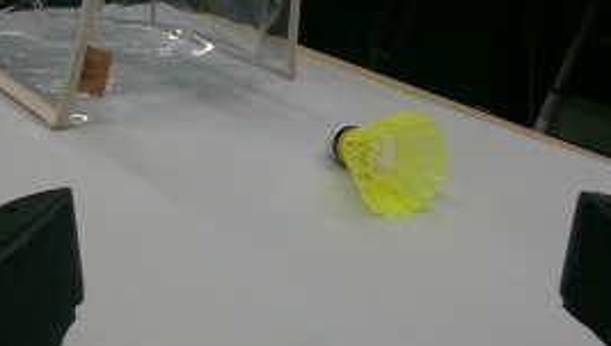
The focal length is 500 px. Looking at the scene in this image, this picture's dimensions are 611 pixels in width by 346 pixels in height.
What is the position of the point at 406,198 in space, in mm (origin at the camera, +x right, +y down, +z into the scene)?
(63, 16, 316)

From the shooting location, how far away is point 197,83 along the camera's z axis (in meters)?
0.442

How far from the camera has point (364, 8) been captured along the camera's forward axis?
1.875 m

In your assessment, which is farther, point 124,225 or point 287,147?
point 287,147

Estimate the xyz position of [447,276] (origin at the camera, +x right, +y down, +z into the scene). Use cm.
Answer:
(7.4, 5.4, 26.3)

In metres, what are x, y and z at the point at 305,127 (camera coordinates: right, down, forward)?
(0.000, -0.037, 0.399)

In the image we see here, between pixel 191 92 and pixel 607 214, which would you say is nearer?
pixel 607 214

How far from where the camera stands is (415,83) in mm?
2057

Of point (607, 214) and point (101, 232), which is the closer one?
point (607, 214)

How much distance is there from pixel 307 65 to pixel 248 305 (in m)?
0.375

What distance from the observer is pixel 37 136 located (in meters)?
0.315

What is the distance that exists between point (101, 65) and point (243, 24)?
17.1 cm

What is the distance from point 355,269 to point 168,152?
15.1 cm

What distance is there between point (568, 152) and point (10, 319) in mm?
461

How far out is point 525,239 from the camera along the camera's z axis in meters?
0.308

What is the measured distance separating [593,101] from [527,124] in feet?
1.008

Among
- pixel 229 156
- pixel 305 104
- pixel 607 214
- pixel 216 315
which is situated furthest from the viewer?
pixel 305 104

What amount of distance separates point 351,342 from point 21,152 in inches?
8.96

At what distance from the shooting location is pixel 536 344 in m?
0.231

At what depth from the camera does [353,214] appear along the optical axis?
0.299 meters

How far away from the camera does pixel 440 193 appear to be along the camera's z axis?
1.113ft

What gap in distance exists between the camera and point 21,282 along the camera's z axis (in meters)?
0.066

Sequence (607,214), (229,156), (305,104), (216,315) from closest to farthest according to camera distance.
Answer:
(607,214) < (216,315) < (229,156) < (305,104)
